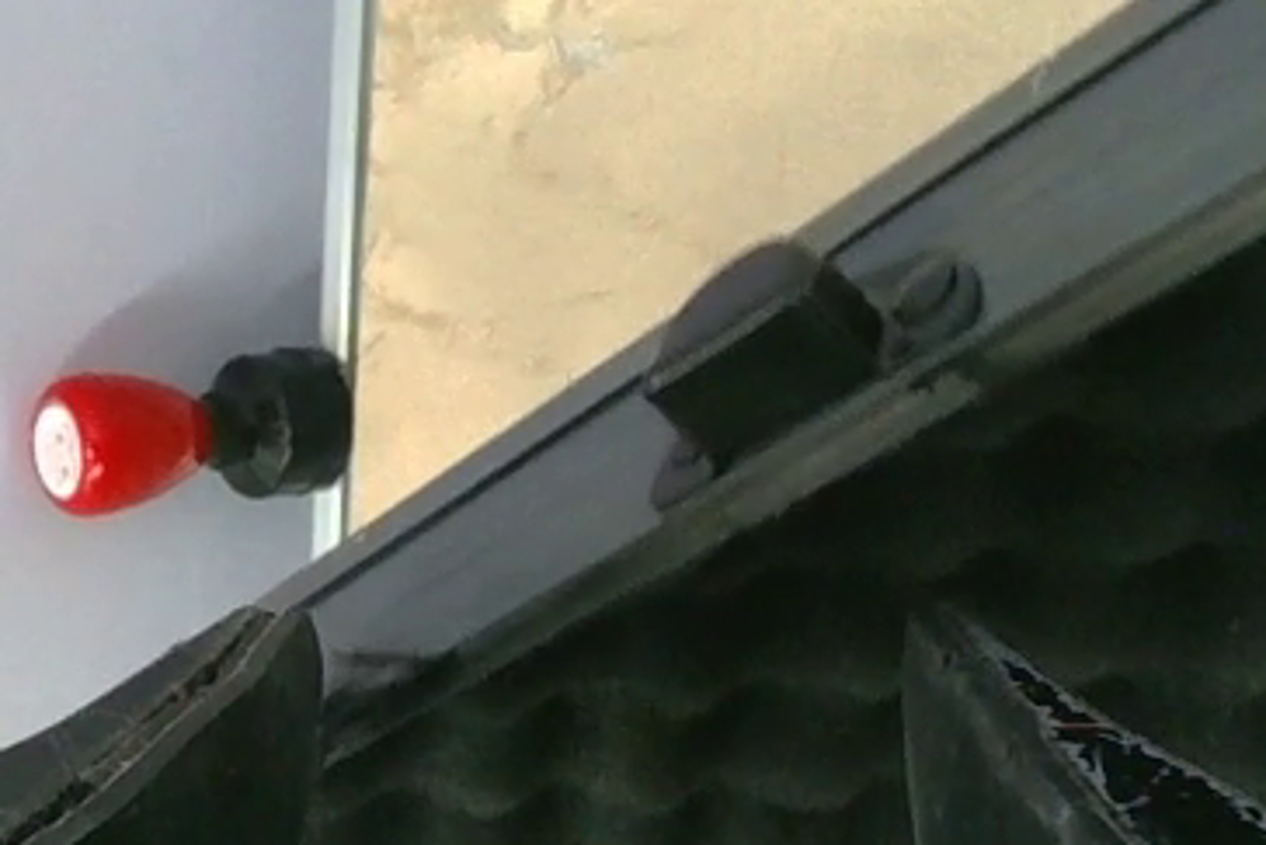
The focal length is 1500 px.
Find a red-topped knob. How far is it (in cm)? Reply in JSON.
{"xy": [116, 429], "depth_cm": 36.4}
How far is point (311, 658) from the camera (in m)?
0.141
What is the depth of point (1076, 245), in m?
0.109
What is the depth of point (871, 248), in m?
0.130
